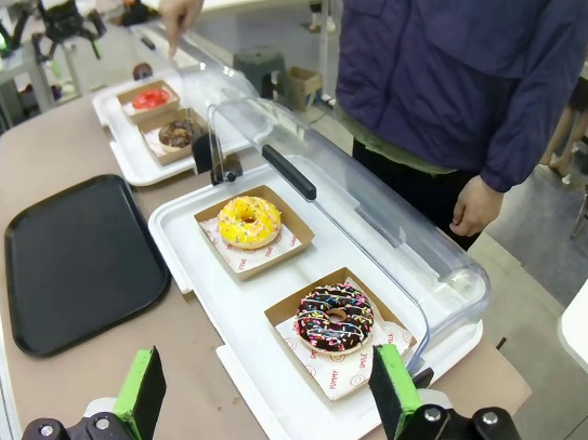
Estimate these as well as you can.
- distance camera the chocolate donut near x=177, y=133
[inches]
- Around 30.3 in.
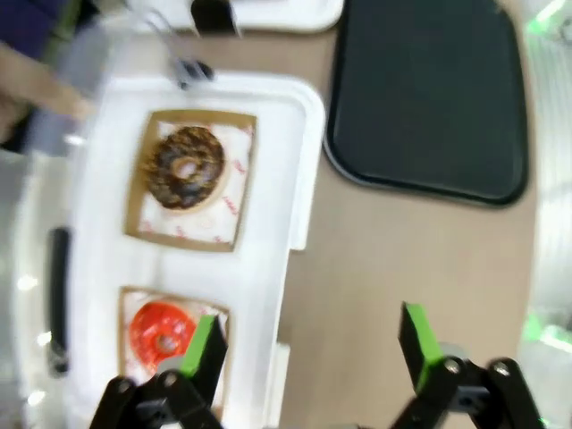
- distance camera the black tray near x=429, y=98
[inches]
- Around 13.6 in.
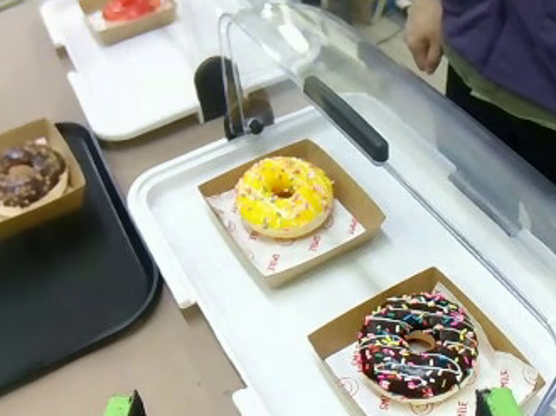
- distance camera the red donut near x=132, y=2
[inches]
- Around 36.2 in.
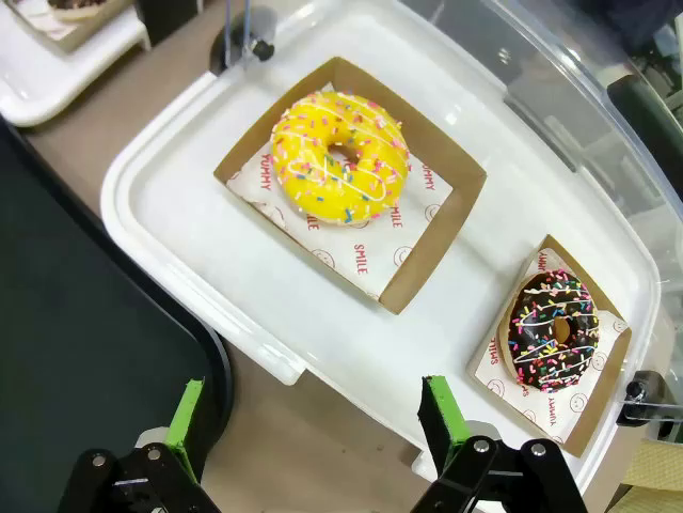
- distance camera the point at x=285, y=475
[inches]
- Around 9.2 in.
